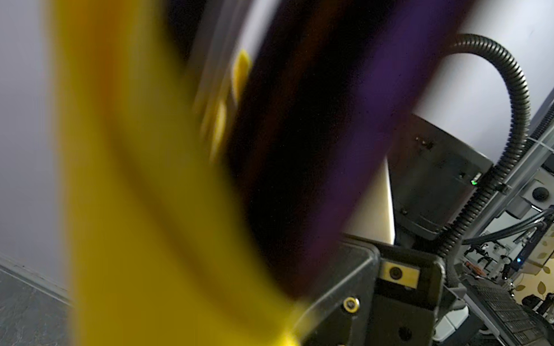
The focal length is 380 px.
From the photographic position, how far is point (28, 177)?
60.6 cm

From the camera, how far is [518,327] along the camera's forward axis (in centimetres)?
71.5

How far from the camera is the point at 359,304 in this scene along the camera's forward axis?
0.504 feet

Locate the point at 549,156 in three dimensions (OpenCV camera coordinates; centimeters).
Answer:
(45.3, -2.3, 69.1)

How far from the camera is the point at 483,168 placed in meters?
0.24

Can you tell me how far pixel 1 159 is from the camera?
1.943 feet

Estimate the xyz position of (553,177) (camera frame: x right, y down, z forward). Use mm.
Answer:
(448, 10, 671)

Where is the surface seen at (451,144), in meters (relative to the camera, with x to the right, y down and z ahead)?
(0.100, -0.015, 0.234)

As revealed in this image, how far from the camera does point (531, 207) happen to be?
68.6 centimetres

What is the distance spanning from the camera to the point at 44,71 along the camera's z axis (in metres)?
0.57

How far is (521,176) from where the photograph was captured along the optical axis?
690mm

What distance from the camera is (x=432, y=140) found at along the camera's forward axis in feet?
0.78
